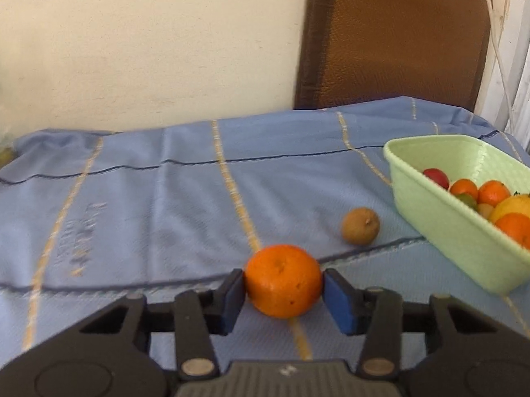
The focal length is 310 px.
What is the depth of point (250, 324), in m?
0.152
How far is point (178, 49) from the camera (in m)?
0.317
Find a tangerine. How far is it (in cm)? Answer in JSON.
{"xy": [283, 281], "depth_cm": 13.7}
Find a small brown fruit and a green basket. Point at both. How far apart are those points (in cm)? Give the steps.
Small brown fruit: pixel (361, 225), depth ≈ 20.1 cm
Green basket: pixel (464, 251), depth ≈ 18.6 cm
Difference in the image plane ≈ 7.6 cm
Depth difference = 20.1 - 18.6 = 1.5 cm
Distance = sqrt(difference in the image plane^2 + depth difference^2) = sqrt(7.6^2 + 1.5^2) = 7.7 cm
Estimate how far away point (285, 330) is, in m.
0.151
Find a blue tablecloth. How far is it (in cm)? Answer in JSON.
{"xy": [137, 210], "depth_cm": 22.2}
